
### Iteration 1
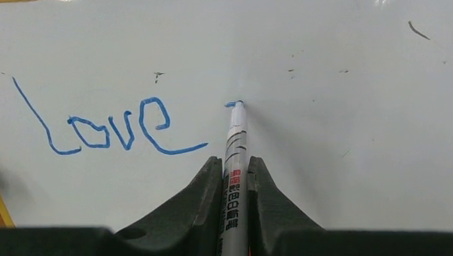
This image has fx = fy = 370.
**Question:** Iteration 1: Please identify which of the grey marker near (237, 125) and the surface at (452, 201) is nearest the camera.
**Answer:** The grey marker near (237, 125).

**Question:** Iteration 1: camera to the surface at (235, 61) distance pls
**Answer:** Around 18.9 centimeters.


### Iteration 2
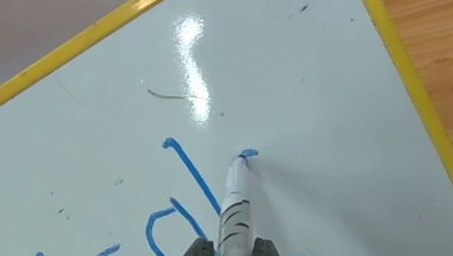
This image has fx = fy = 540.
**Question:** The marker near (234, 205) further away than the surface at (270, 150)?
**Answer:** No.

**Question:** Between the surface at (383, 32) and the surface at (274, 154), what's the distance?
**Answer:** Around 5.3 centimeters.

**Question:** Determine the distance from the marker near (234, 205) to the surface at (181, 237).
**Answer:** Around 4.7 centimeters.

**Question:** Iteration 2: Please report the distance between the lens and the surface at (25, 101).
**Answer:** Around 19.2 centimeters.

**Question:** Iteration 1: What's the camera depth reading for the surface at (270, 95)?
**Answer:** Around 19.4 centimeters.


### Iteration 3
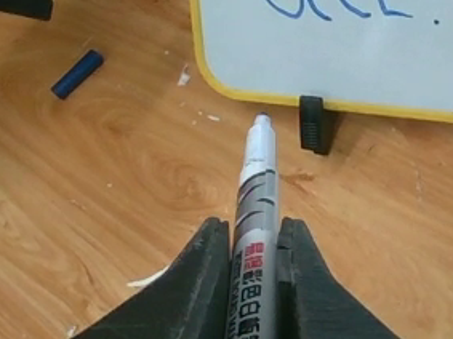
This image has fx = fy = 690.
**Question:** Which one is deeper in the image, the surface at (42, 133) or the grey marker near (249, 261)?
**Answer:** The surface at (42, 133).

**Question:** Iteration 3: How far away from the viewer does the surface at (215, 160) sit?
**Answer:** Around 42.6 centimeters.

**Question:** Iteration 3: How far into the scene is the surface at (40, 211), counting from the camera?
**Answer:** Around 45.6 centimeters.

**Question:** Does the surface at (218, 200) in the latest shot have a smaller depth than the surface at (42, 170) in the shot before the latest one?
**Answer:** No.

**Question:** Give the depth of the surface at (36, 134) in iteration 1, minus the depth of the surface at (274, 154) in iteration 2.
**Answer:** 4.7 centimeters.

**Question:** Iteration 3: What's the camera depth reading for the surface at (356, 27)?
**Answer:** Around 35.3 centimeters.

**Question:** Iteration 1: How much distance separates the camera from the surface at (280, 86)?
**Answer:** Around 19.0 centimeters.

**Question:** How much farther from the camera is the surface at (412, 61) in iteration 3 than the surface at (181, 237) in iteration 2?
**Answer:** 14.6 centimeters.

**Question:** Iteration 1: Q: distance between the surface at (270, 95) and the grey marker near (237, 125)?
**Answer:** Around 3.2 centimeters.

